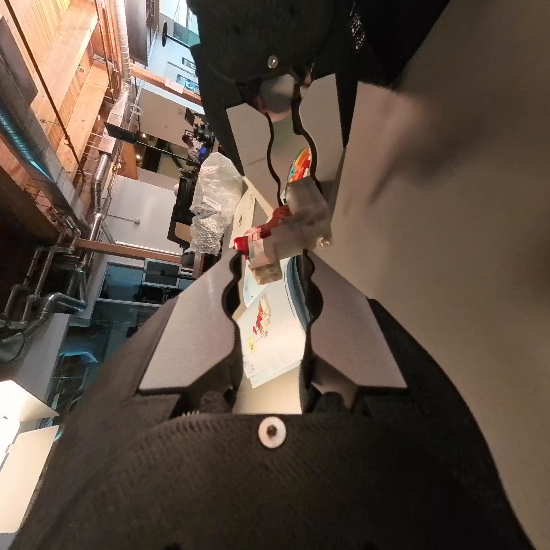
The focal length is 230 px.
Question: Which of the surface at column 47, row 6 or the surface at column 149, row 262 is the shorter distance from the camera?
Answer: surface at column 149, row 262

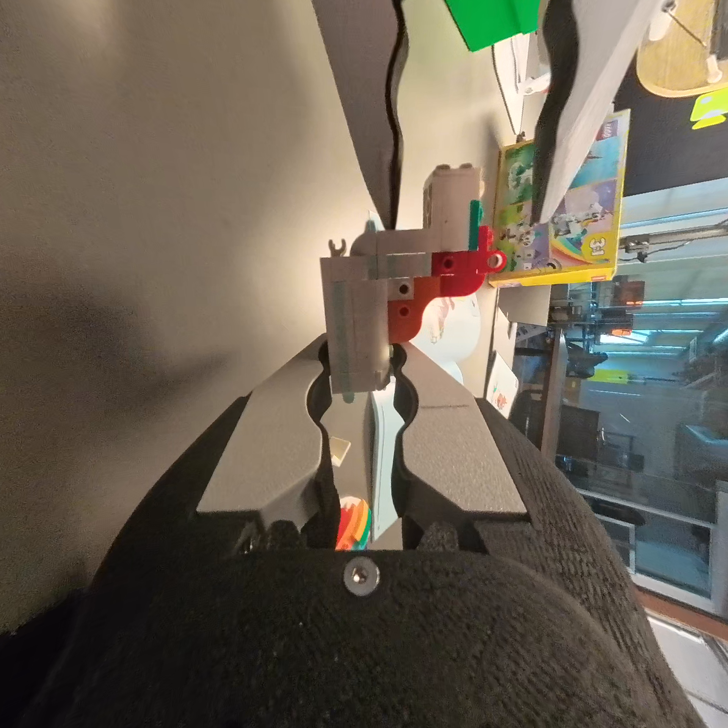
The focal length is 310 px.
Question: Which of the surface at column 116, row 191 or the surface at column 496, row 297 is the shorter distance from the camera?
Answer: surface at column 116, row 191

